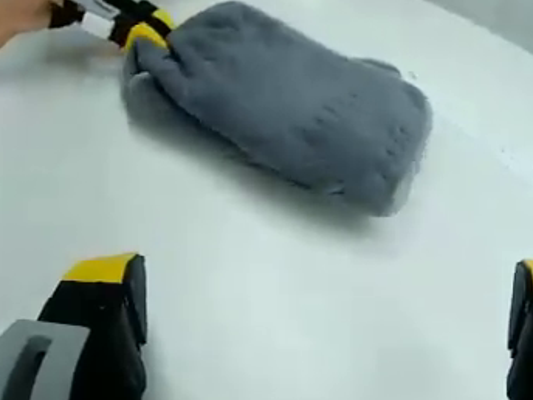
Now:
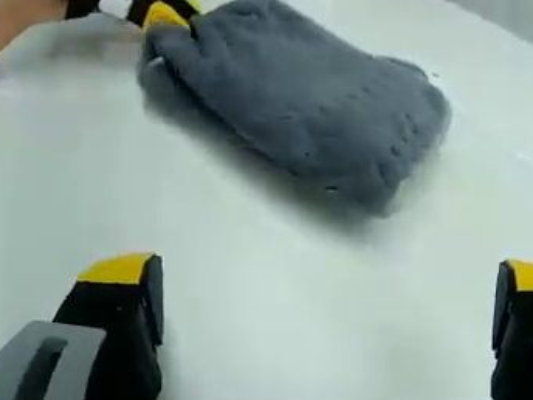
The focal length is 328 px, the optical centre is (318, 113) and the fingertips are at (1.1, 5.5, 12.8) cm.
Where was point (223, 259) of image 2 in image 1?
[210, 263]
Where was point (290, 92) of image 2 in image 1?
[270, 98]
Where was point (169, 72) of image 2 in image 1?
[154, 84]
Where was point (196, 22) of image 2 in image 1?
[173, 40]
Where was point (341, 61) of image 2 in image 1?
[318, 65]
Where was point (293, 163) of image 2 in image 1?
[288, 170]
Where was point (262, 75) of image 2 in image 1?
[243, 82]
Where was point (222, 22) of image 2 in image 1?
[197, 37]
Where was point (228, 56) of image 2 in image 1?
[209, 64]
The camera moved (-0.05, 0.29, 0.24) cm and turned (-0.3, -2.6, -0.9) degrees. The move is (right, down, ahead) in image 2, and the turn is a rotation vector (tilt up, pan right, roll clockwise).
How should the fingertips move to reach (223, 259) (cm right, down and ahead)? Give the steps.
Match in image 1: (210, 263)
Lens distortion: too large to triangulate
Estimated depth ≈ 15.6 cm
Right of the camera ≈ -5.0 cm
Down from the camera ≈ 7.7 cm
Offset = (right, down, depth) - fingertips = (-5.0, 7.7, 15.6) - (1.1, 5.5, 12.8) = (-6.1, 2.2, 2.8) cm
Is that point where the fingertips would close? no
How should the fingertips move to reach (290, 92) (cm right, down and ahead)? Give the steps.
Match in image 1: (270, 98)
Lens distortion: small
With the camera's turn undone = (270, 98) rotated by (0.3, 2.6, 0.9) degrees = (285, 96)
Parallax in x = 285 - 290 = -5 px, too small to triangulate
Estimated depth ≈ 21.6 cm
Right of the camera = (x - centre x) × depth / focal length = (290 - 318) × 21.6 / 328 = -1.8 cm
Down from the camera = (y - centre y) × depth / focal length = (92 - 113) × 21.6 / 328 = -1.4 cm
Offset = (right, down, depth) - fingertips = (-1.8, -1.4, 21.6) - (1.1, 5.5, 12.8) = (-2.9, -6.9, 8.8) cm
Is that point where the fingertips would close? no
